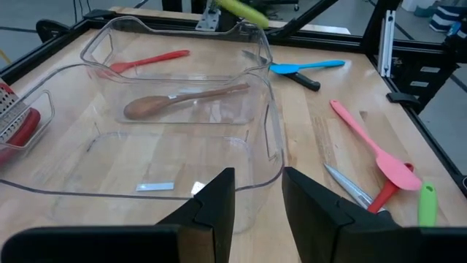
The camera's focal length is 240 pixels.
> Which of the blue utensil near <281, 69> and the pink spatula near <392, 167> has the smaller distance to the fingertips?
pink spatula
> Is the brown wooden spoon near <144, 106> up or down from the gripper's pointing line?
down
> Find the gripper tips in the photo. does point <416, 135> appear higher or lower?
higher
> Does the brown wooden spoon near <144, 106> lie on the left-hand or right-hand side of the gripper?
left
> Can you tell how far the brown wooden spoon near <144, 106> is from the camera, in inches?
15.7
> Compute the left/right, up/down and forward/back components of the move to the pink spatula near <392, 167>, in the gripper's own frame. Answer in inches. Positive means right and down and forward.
[7.8, 3.6, 7.1]
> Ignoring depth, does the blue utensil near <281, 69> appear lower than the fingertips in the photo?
no
